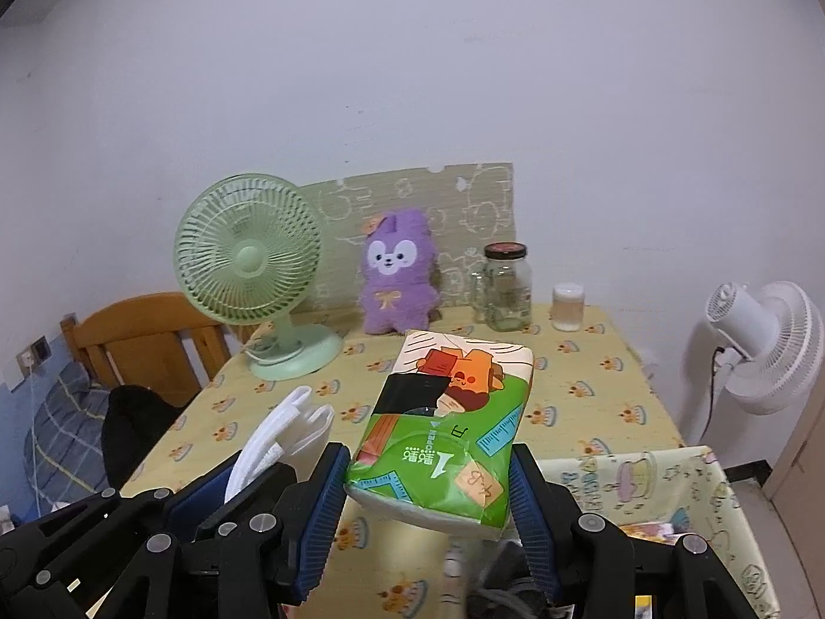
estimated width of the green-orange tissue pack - 4.8 centimeters.
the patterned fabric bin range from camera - 21.9 centimeters.
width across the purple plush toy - 11.9 centimeters.
